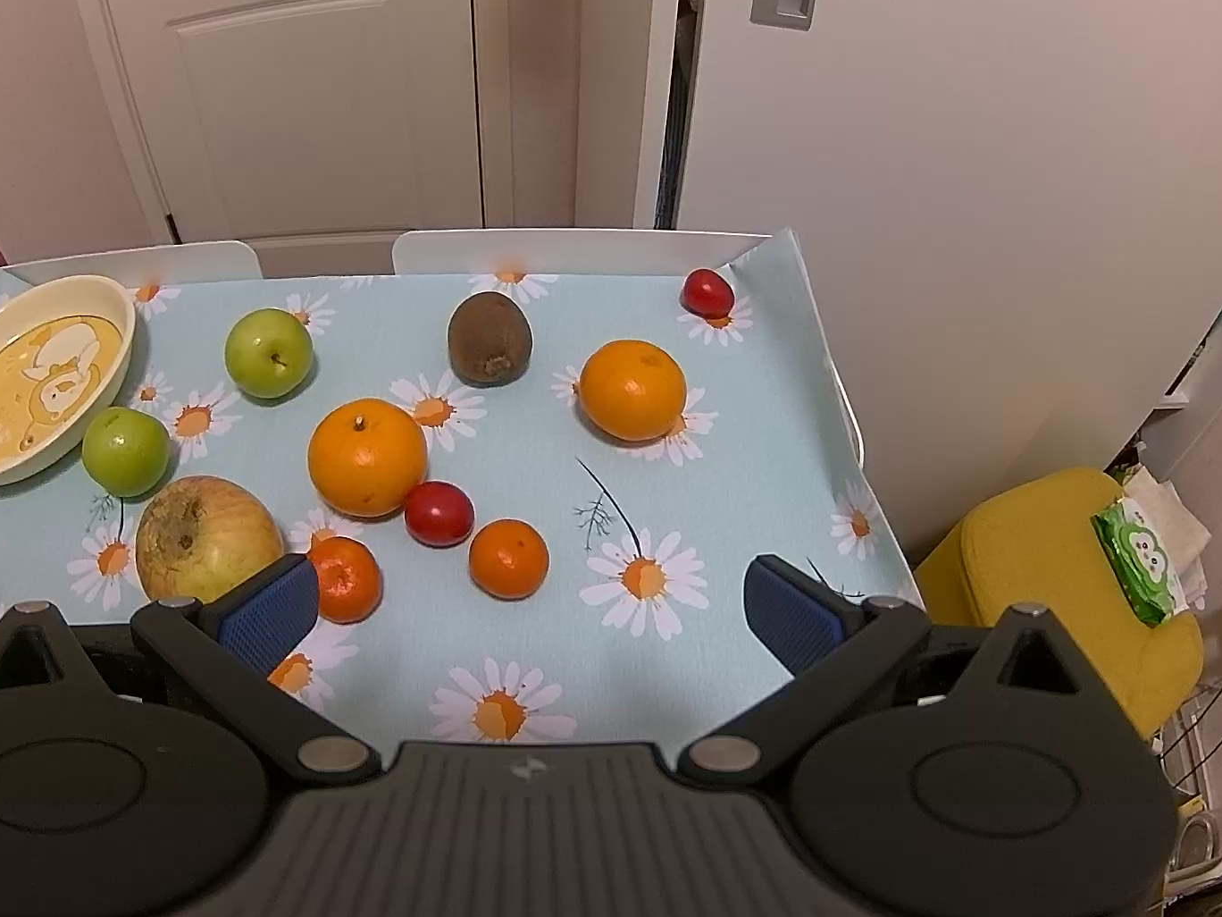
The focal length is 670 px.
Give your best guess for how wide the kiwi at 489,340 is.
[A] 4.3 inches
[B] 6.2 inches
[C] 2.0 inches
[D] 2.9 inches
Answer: [C] 2.0 inches
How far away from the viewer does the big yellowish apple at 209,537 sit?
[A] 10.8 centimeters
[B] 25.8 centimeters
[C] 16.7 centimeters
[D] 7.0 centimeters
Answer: [B] 25.8 centimeters
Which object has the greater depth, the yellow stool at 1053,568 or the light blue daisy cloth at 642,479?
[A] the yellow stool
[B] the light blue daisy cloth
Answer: [A] the yellow stool
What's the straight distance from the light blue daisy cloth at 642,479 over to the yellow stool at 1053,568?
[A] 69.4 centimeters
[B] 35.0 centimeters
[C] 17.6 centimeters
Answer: [A] 69.4 centimeters
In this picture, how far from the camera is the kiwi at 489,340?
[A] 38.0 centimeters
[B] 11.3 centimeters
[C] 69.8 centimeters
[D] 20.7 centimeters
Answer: [A] 38.0 centimeters
